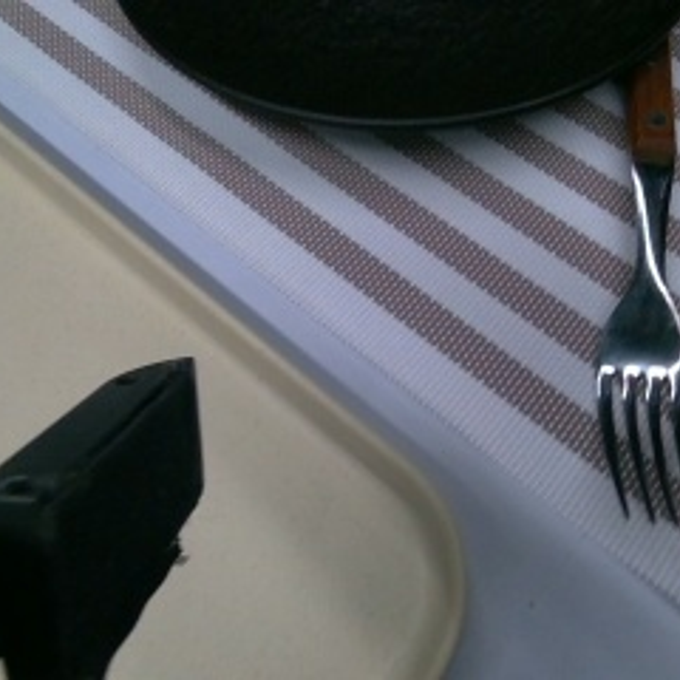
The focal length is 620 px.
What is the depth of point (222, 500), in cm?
15.6
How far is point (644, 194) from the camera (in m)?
0.185
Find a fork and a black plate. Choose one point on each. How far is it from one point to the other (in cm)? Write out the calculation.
Fork: at (641, 349), depth ≈ 17.0 cm
Black plate: at (352, 63), depth ≈ 19.5 cm
Gap in the image plane ≈ 12.2 cm
Depth gap = 19.5 − 17.0 = 2.5 cm
Distance = √(gap in the image plane² + depth gap²) = √(12.2² + 2.5²) = 12.5 cm
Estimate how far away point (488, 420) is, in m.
0.166
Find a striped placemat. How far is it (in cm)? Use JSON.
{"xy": [440, 239], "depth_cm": 18.7}
